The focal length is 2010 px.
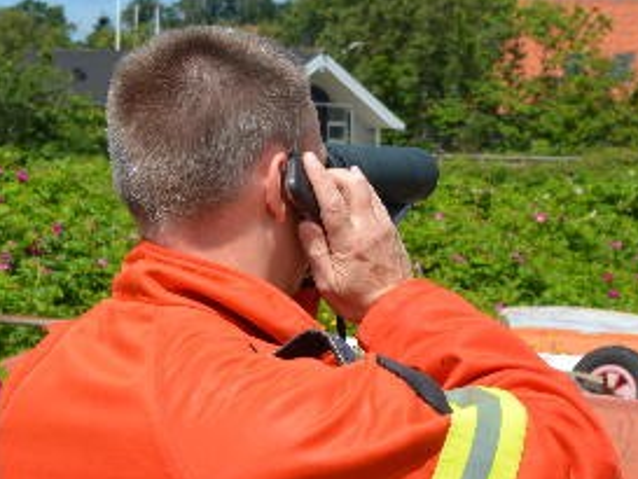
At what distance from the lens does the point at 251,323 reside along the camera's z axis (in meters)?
2.32

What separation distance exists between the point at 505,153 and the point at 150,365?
43729 mm

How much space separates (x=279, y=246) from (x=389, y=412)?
323mm

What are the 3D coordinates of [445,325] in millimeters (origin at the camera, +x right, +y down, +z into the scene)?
(146, 100, 2319)

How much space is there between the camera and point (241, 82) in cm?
233

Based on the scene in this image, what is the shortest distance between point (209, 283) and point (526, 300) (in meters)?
11.3

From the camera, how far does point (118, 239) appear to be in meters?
11.1

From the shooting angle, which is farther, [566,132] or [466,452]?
[566,132]

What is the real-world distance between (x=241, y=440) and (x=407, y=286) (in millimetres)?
337

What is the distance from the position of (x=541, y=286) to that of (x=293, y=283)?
1138cm

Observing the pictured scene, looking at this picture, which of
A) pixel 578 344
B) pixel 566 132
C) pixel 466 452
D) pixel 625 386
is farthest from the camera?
pixel 566 132

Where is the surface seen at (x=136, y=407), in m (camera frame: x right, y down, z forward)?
(-0.20, 0.19, 2.22)

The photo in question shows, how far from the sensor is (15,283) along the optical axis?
33.5 feet

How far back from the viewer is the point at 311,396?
213 cm

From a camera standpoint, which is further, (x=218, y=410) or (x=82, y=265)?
(x=82, y=265)

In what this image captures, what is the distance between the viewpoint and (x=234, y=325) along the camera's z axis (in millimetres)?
2306

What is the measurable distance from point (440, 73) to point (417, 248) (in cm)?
3549

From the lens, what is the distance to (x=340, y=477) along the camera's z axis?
6.89 feet

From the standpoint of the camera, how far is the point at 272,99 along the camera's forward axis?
2328 mm

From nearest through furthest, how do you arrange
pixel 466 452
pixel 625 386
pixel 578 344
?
pixel 466 452, pixel 625 386, pixel 578 344

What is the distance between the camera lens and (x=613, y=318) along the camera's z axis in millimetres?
12313

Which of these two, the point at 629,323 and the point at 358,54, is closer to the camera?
the point at 629,323

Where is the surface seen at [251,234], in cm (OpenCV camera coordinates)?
(-8, -1, 235)
